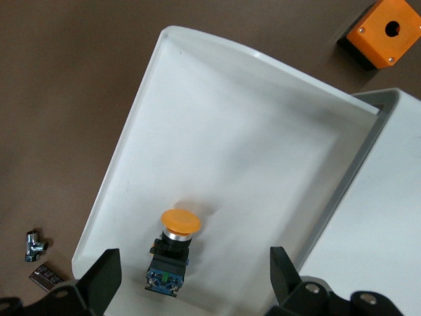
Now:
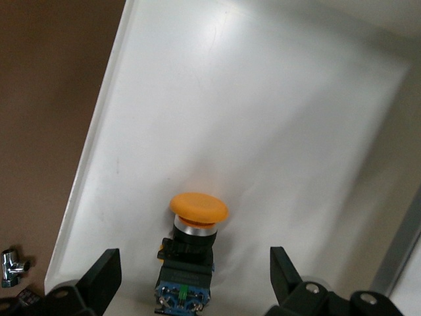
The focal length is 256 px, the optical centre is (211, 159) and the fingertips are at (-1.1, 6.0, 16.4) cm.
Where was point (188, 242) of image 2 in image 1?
[171, 244]
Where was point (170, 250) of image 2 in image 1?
[158, 248]
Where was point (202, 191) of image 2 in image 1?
[185, 208]
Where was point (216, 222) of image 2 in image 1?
[190, 233]
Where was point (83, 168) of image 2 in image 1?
[104, 185]
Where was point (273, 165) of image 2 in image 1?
[237, 194]
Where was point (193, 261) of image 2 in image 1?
[173, 256]
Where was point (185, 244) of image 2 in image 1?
[168, 245]
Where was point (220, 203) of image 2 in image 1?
[195, 219]
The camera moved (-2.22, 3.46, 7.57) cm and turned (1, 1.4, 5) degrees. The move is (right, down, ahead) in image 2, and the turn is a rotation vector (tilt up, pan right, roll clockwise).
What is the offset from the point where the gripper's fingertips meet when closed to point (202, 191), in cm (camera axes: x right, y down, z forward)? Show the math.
In image 1: (185, 208)
Lens distortion: small
Corrected for the turn = (185, 208) rotated by (-1, -1.4, -5) degrees = (183, 215)
Shift in y = 215 − 191 = 24 px
Pixels from centre = 215 − 159 = 56 px
Depth = (focal length × move down − pixels from centre × move ahead) ÷ shift = (256 × 3.46 − 56 × 7.57) ÷ 24 = (885.76 − 423.92) ÷ 24 = 461.84 ÷ 24 = 19.2 cm
Right of the camera = (x − centre x) × depth ÷ focal length = (202 − 211) × 19.2 ÷ 256 = -0.7 cm
Down from the camera = (y − centre y) × depth ÷ focal length = (191 − 159) × 19.2 ÷ 256 = 2.4 cm
From the fingertips = (right, down, depth) − fingertips = (-0.7, 2.4, 19.2) − (-1.1, 6.0, 16.4) = (0.4, -3.6, 2.8) cm
Between the fingers? no
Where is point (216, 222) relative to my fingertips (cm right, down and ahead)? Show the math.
In image 1: (190, 233)
Lens distortion: small
Corrected for the turn = (190, 233) rotated by (-1, -1.4, -5) degrees = (190, 240)
Shift in x = 190 − 216 = -26 px
Pixels from centre = 190 − 211 = -21 px
Depth = (focal length × move right − pixels from centre × move ahead) ÷ shift = (256 × (-2.22) − (-21) × 7.57) ÷ (-26) = (-568.32 − (-158.97)) ÷ (-26) = -409.35 ÷ (-26) = 15.7 cm
Right of the camera = (x − centre x) × depth ÷ focal length = (216 − 211) × 15.7 ÷ 256 = 0.3 cm
Down from the camera = (y − centre y) × depth ÷ focal length = (222 − 159) × 15.7 ÷ 256 = 3.9 cm
From the fingertips = (right, down, depth) − fingertips = (0.3, 3.9, 15.7) − (-1.1, 6.0, 16.4) = (1.4, -2.1, -0.7) cm
Between the fingers? no
